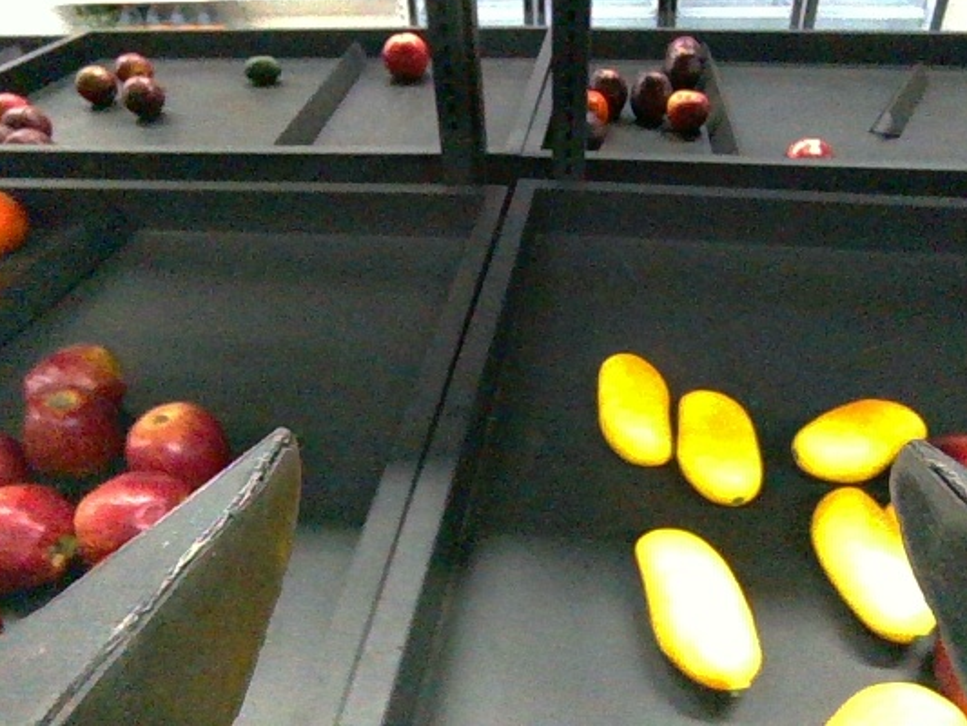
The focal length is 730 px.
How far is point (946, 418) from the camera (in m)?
0.657
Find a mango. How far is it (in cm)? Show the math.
Position in the image: (697, 607)
Edge pixels: (680, 530), (720, 691)
Size in pixels = √((720 - 680)² + (691 - 530)²) = 166 px
True size ≈ 10.5 cm
Depth = focal length · true size / size in pixels = 730 · 10.5 / 166 = 46.2 cm
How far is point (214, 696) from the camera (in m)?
0.079
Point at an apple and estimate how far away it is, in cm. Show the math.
Position in the image: (73, 432)
Edge pixels: (72, 387), (72, 476)
Size in pixels = 476 - 387 = 89 px
True size ≈ 7.4 cm
Depth = focal length · true size / size in pixels = 730 · 7.4 / 89 = 60.7 cm
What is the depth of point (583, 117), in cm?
87.1
